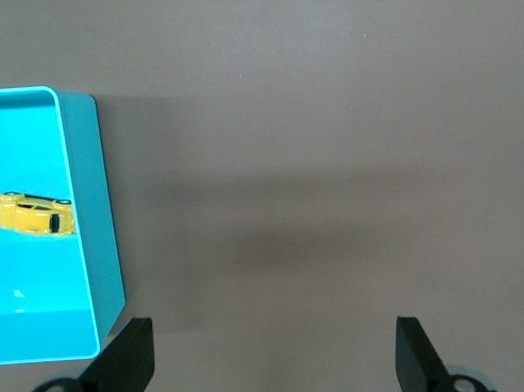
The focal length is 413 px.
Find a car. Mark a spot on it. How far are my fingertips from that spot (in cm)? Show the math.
Where the fingertips would meet: pixel (276, 324), depth ≈ 16.4 cm
Car: pixel (33, 214), depth ≈ 52.1 cm
Ahead = object depth - fingertip depth = 52.1 - 16.4 = 35.7 cm
Right of the fingertips ≈ -33.2 cm
Down from the fingertips ≈ -0.5 cm
Distance = √(ahead² + right² + down²) = √(35.7² + (-33.2)² + (-0.5)²) = 48.8 cm
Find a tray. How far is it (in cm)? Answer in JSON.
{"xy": [96, 219], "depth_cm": 50.6}
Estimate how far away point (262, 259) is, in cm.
57.8
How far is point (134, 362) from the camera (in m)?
0.133
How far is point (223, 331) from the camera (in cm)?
60.0
